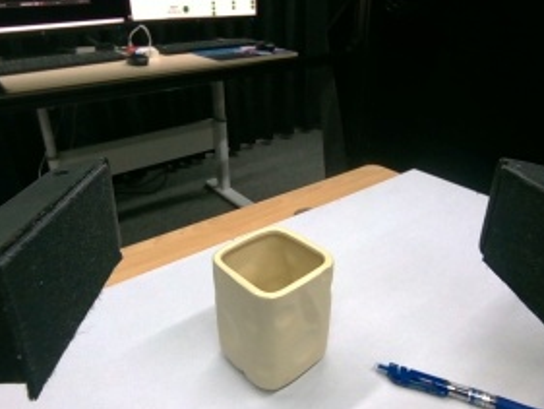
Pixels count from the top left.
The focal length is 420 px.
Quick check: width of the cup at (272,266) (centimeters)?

9.4

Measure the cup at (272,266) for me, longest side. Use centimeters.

13.6

